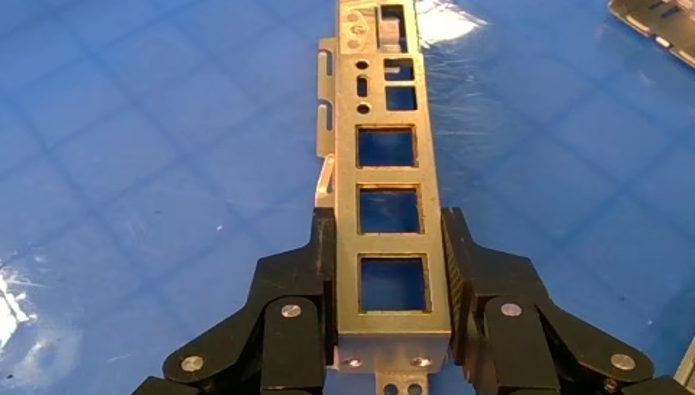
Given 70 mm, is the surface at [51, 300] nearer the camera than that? Nope
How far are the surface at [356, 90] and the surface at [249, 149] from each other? 4.0 cm
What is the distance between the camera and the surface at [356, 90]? 18.2 cm
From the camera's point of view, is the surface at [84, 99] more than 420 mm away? Nope
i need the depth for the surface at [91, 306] 16.7 cm
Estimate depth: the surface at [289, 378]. 9.8 cm
